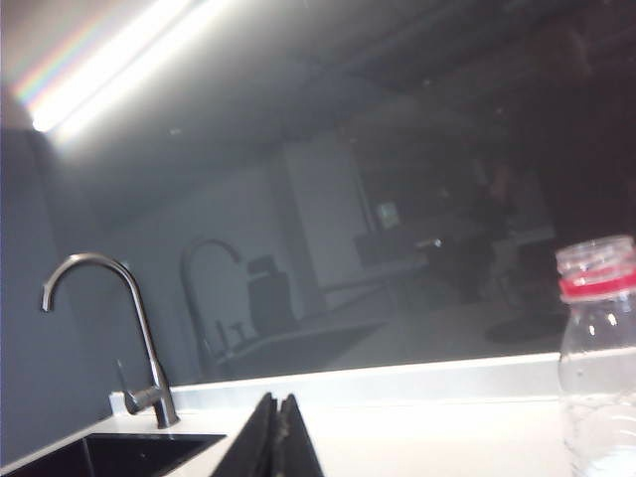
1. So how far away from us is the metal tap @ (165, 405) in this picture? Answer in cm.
Approx. 100.2 cm.
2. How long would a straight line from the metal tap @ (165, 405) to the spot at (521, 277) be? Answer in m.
Approx. 0.796 m.
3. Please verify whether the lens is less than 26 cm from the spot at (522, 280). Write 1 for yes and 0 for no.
0
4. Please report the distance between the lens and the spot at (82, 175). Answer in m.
Approx. 1.143 m.
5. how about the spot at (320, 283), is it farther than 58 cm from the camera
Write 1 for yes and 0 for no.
1
